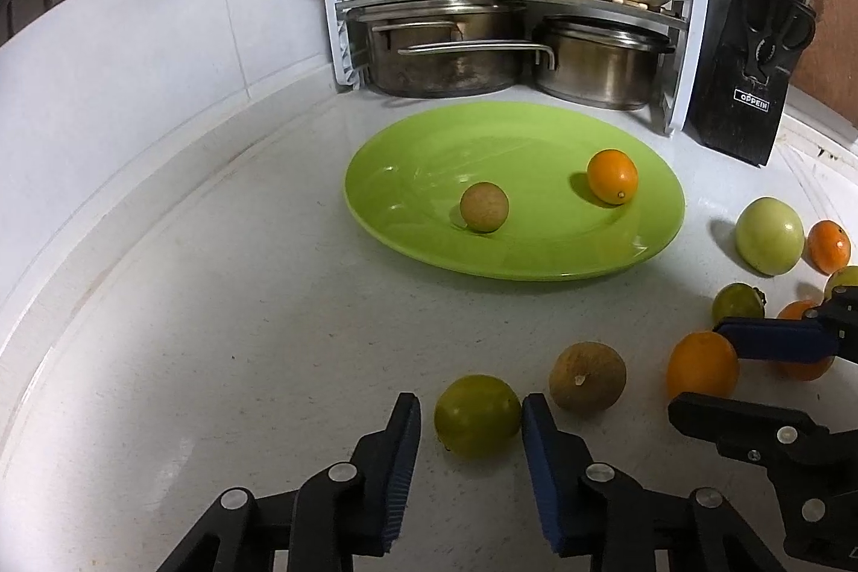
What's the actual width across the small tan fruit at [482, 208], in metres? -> 0.026m
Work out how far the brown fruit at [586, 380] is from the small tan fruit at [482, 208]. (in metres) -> 0.105m
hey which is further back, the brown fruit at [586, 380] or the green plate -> The green plate
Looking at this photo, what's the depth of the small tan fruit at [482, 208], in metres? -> 0.186m
